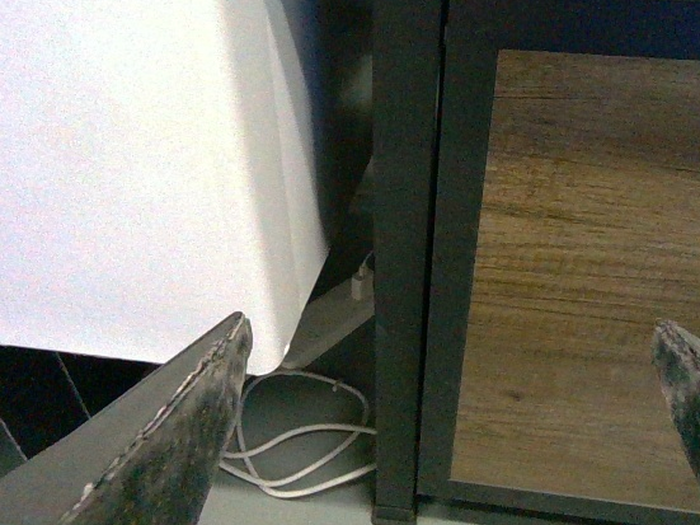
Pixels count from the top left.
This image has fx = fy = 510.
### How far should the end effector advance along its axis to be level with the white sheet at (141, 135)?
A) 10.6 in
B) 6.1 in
B) 6.1 in

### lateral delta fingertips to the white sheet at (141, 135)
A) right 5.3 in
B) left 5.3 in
B) left 5.3 in

